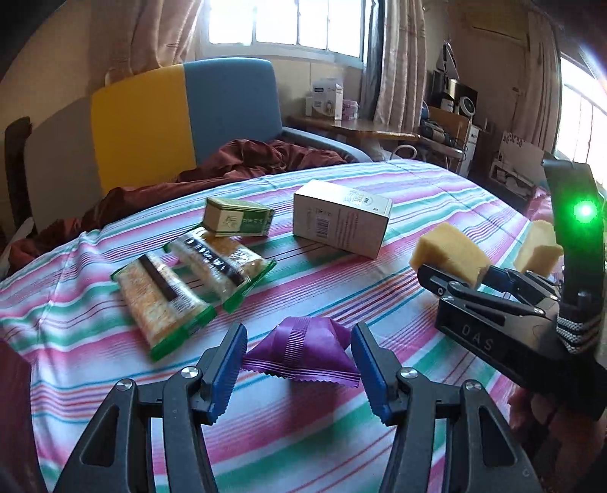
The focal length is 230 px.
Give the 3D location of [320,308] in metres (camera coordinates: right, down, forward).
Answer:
(0.017, 0.035, 0.180)

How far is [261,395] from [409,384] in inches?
3.58

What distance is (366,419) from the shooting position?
111 millimetres

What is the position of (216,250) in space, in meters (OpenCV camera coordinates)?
(-0.072, -0.012, 0.196)

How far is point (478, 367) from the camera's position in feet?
0.421

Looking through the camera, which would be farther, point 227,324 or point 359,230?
point 359,230

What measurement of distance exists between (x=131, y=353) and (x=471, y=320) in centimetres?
21.8

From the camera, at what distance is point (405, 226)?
0.934 ft

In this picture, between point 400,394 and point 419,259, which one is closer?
point 400,394

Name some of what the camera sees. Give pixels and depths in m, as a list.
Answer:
- striped bedspread [436,189]: 0.409 m
- white box [342,216]: 0.220 m
- purple snack packet [303,350]: 0.101 m
- dark red blanket [235,159]: 0.495 m
- green box [236,217]: 0.211 m

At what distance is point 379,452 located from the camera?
3.67 inches

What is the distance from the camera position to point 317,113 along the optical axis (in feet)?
3.513

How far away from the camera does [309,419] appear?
11.2cm

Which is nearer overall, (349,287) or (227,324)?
(227,324)

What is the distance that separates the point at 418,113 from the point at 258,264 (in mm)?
1759

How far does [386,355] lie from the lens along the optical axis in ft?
0.281

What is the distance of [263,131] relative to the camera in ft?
2.674

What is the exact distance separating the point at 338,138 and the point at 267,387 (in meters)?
0.990
